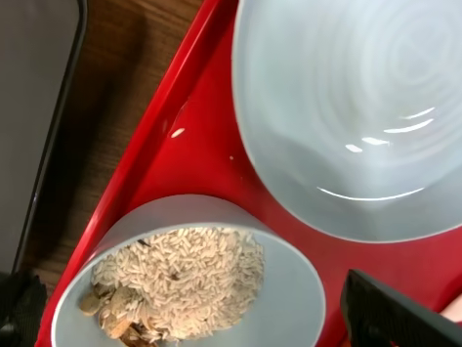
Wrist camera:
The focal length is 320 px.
**Question:** How would you describe where the light blue plate at (368, 106) is, relative to the fingers, on all three gripper axes in meters? Format: JSON Use signs: + is right and down and forward.
**Answer:** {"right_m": 0.087, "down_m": -0.034, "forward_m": 0.083}

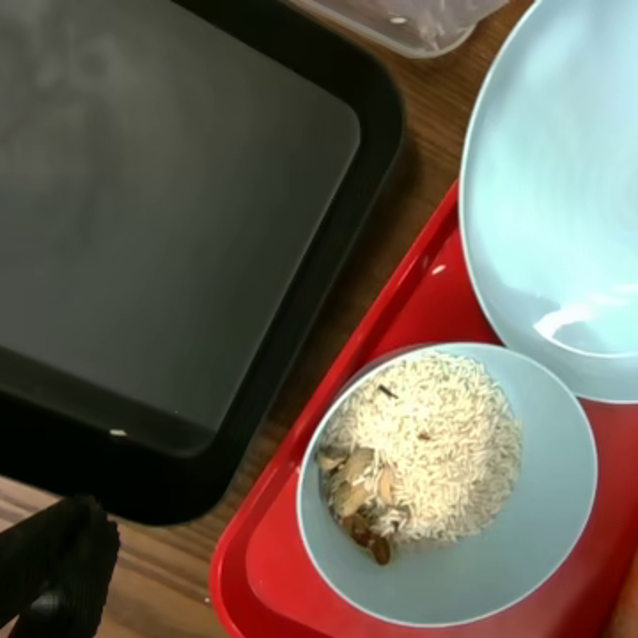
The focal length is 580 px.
**Question:** How would you describe where the rice bowl at (546, 529) is, relative to the fingers, on all three gripper axes in meters? Format: JSON Use signs: + is right and down and forward.
**Answer:** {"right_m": 0.070, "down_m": 0.118, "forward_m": 0.113}

